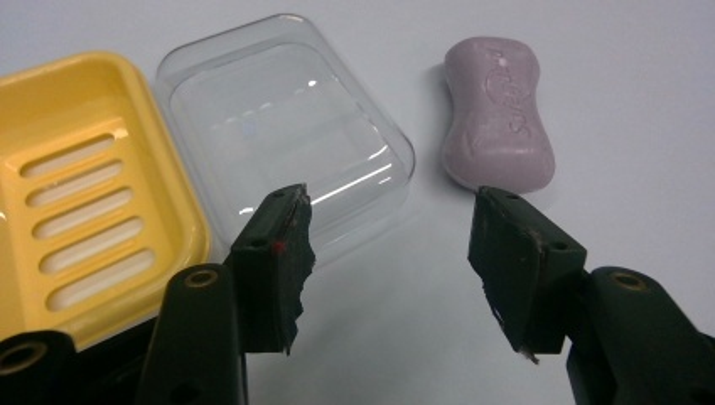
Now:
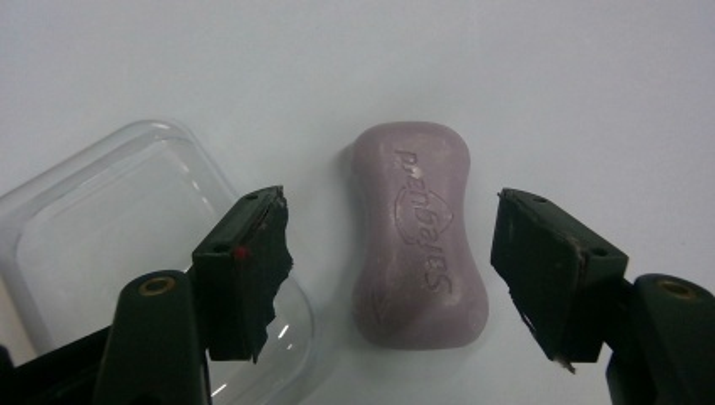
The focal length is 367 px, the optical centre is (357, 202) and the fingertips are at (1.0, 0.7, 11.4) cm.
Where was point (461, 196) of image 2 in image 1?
[534, 87]
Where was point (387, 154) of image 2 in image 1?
[479, 49]
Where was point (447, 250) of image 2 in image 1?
[526, 112]
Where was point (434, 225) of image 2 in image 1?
[516, 95]
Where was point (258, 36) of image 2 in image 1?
out of view
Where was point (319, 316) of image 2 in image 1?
[419, 161]
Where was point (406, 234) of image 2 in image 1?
[495, 98]
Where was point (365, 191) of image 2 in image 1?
[458, 77]
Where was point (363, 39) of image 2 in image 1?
out of view
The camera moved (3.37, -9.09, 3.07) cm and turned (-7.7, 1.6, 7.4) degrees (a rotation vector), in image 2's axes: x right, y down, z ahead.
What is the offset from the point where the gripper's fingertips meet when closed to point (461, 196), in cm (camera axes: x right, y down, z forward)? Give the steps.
Same point in image 1: (534, 87)
Lens distortion: small
Without the rotation = (534, 87) rotated by (7.7, -1.6, -7.4) degrees = (511, 9)
Parallax in y = 9 - 196 = -187 px
Pixels from centre = 9 - 202 = -193 px
Depth = (focal length × move down - pixels from centre × move ahead) / parallax = (367 × (-9.09) - (-193) × 3.07) / (-187) = (-3336.03 - (-592.51)) / (-187) = -2743.52 / (-187) = 14.7 cm
Right of the camera = (x - centre x) × depth / focal length = (461 - 357) × 14.7 / 367 = 4.2 cm
Down from the camera = (y - centre y) × depth / focal length = (196 - 202) × 14.7 / 367 = -0.2 cm
From the fingertips = (right, down, depth) - fingertips = (4.2, -0.2, 14.7) - (1.0, 0.7, 11.4) = (3.2, -0.9, 3.3) cm
If I closed now, would that point be between the fingertips? no
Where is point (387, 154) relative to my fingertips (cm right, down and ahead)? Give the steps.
Same point in image 1: (479, 49)
Lens distortion: small
Without the rotation = (479, 49) rotated by (7.7, -1.6, -7.4) degrees = (451, -26)
Parallax in y = -26 - 154 = -180 px
Pixels from centre = -26 - 202 = -228 px
Depth = (focal length × move down - pixels from centre × move ahead) / parallax = (367 × (-9.09) - (-228) × 3.07) / (-180) = (-3336.03 - (-699.96)) / (-180) = -2636.07 / (-180) = 14.6 cm
Right of the camera = (x - centre x) × depth / focal length = (387 - 357) × 14.6 / 367 = 1.2 cm
Down from the camera = (y - centre y) × depth / focal length = (154 - 202) × 14.6 / 367 = -1.9 cm
From the fingertips = (right, down, depth) - fingertips = (1.2, -1.9, 14.6) - (1.0, 0.7, 11.4) = (0.2, -2.6, 3.2) cm
If I closed now, would that point be between the fingertips? no
